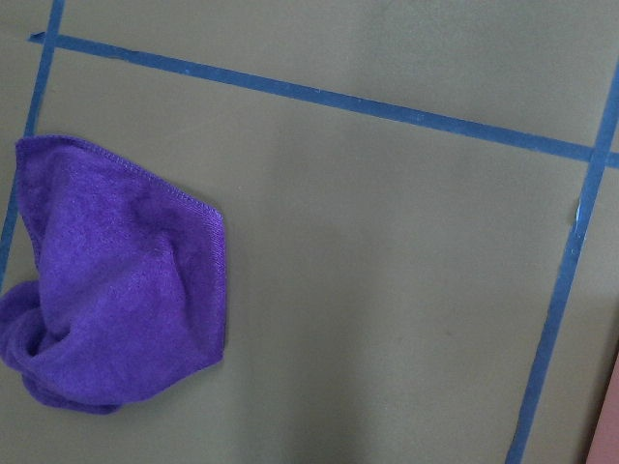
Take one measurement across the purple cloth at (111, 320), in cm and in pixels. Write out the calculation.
Real size ~ 19.0 cm
Edge pixels: (102, 413), (128, 162)
Size in pixels = sqrt((128 - 102)**2 + (413 - 162)**2) = 252 px
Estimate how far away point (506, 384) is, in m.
0.304
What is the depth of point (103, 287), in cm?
28.7
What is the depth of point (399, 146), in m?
0.309
